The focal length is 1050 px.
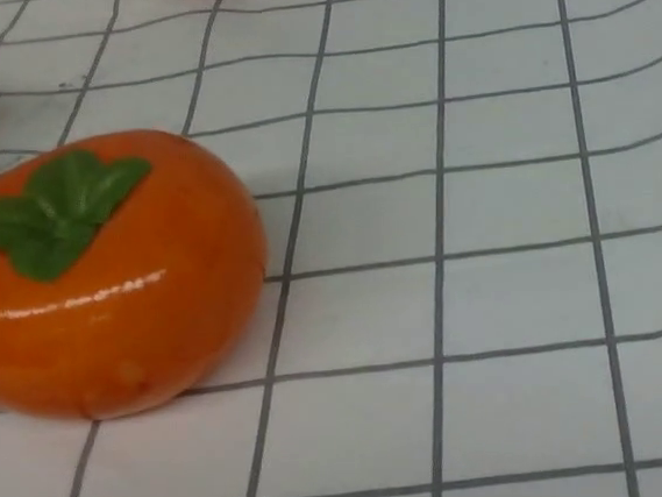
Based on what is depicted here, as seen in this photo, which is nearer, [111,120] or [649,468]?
[649,468]

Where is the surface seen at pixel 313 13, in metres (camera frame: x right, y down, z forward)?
(-0.007, -0.096, 0.435)

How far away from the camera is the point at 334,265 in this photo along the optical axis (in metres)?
0.322

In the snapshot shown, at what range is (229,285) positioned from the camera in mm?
276

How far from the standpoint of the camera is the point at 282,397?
0.291 metres

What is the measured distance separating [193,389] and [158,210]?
0.058 m

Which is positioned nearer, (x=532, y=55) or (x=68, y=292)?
(x=68, y=292)

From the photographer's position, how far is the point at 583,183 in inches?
12.54

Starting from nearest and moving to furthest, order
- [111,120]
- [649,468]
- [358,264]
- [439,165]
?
[649,468] → [358,264] → [439,165] → [111,120]

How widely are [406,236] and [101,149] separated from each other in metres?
0.091

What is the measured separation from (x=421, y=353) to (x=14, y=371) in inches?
3.98

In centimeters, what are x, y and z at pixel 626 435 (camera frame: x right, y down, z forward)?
(7.2, 4.6, 25.1)

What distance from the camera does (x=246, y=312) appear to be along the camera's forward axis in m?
0.287

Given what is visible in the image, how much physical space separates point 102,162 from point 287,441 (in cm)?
8.8

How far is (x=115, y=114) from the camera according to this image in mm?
415

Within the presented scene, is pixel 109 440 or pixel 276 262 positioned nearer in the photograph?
pixel 109 440

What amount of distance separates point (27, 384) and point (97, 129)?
0.527ft

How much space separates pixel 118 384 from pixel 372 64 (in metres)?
0.175

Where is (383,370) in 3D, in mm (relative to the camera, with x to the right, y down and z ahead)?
(14, 33, 288)

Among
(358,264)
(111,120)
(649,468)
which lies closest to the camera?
(649,468)

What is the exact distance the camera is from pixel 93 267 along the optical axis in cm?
26.3

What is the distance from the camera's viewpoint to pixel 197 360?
276mm

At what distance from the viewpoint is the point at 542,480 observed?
0.818ft
